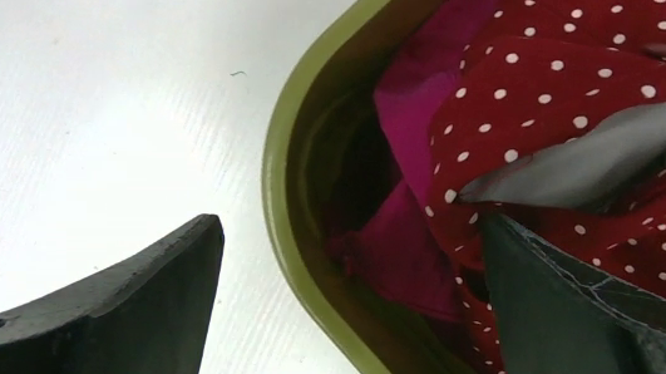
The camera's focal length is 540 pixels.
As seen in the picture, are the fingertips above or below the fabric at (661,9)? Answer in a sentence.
The fingertips appear below the fabric at (661,9) in the picture.
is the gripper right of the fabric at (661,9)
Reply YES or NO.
NO
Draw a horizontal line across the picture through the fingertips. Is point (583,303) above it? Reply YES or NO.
NO.
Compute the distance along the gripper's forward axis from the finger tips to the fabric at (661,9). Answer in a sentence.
It's 2.7 inches.
